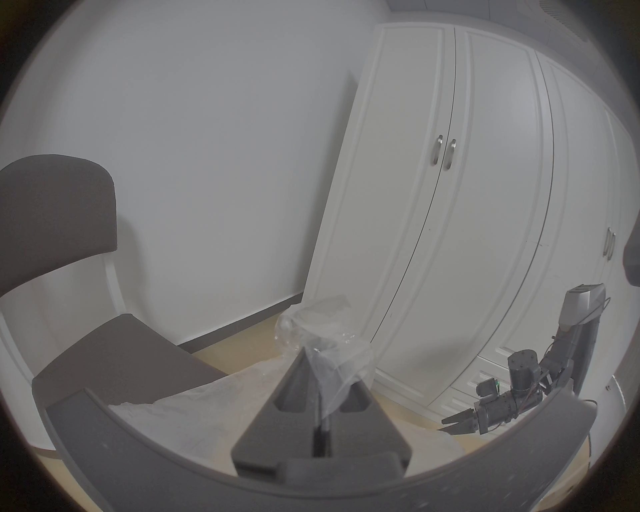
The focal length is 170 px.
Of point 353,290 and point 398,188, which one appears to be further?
point 353,290

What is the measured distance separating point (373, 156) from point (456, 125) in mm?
325

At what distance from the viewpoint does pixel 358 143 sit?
59.6 cm

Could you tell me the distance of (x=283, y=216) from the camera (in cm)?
82.7

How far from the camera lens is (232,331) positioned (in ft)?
2.707

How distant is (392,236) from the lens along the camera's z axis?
58.5 centimetres

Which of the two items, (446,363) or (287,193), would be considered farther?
(287,193)

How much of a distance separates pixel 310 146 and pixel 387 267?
659 millimetres

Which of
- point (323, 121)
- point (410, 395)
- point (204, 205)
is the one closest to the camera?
point (204, 205)

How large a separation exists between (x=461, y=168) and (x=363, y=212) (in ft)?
1.251

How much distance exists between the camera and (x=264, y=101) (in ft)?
1.549

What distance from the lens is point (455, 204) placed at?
449mm

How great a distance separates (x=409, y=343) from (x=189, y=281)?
0.881 meters

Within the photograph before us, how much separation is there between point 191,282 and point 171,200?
31.0 cm

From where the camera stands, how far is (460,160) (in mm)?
411

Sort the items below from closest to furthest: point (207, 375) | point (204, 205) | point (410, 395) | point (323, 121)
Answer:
1. point (207, 375)
2. point (204, 205)
3. point (410, 395)
4. point (323, 121)

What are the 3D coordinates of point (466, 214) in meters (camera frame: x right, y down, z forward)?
(0.469, -0.134, 0.434)

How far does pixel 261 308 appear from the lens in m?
0.966

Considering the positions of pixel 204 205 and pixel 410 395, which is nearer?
pixel 204 205

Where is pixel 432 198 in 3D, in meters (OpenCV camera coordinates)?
(0.372, -0.190, 0.489)

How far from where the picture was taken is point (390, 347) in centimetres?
63.5

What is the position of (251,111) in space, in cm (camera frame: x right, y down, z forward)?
(-23.6, -50.5, 46.3)

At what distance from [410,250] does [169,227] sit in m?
0.801
